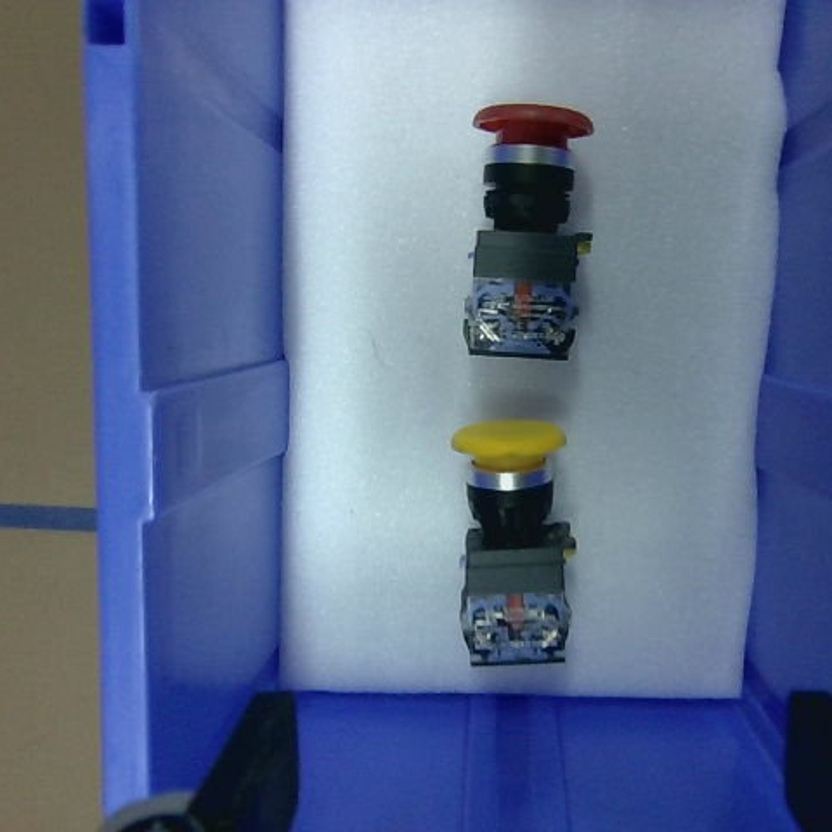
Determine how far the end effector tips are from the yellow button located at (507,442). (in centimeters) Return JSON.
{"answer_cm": 11.1}
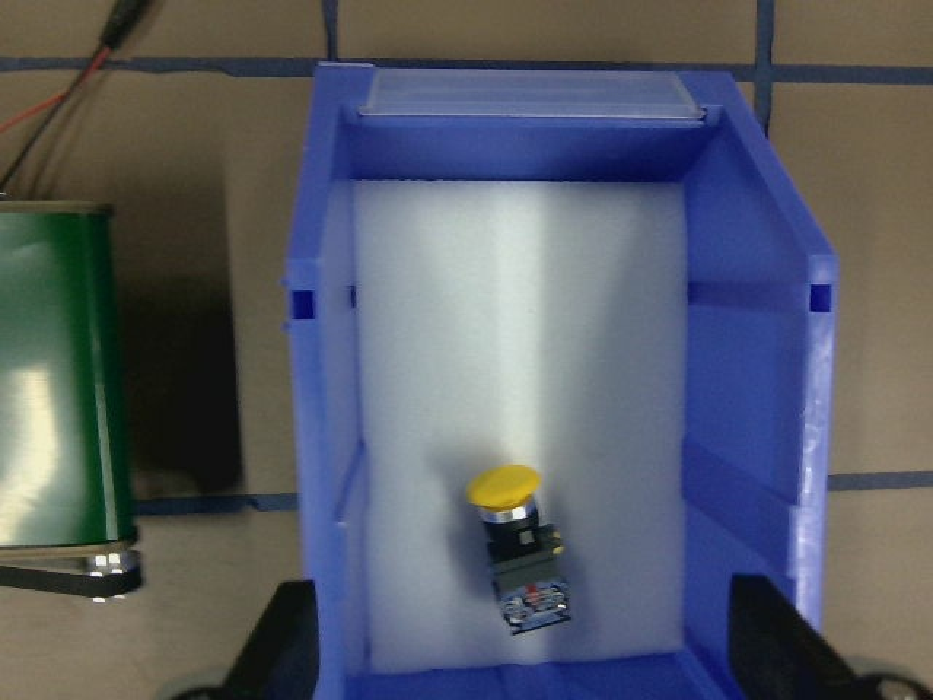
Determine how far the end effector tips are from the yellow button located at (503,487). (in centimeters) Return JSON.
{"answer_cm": 17.8}
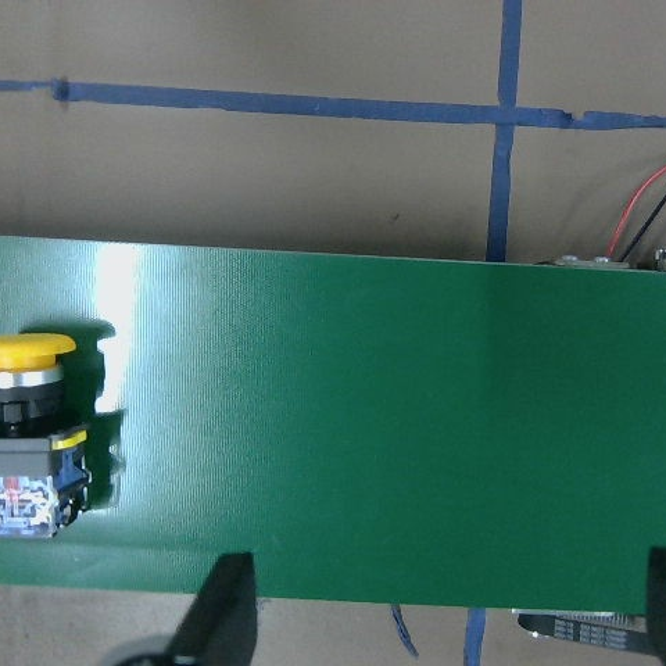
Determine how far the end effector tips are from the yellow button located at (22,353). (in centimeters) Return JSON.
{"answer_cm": 19.8}
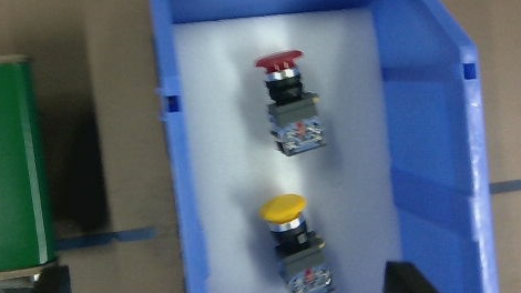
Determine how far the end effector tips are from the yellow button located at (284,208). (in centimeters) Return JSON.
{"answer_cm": 25.0}
